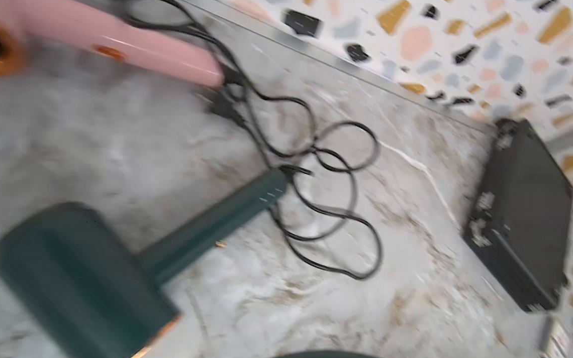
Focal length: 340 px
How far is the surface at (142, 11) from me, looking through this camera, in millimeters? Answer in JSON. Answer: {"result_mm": 409}
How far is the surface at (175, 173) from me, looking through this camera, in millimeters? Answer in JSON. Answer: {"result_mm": 360}
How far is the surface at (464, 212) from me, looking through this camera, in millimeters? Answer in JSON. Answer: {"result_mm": 559}
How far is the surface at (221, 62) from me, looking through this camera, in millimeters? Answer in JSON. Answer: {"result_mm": 433}
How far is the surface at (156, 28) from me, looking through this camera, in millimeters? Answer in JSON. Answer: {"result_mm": 367}
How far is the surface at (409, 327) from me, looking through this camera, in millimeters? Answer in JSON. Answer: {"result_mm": 424}
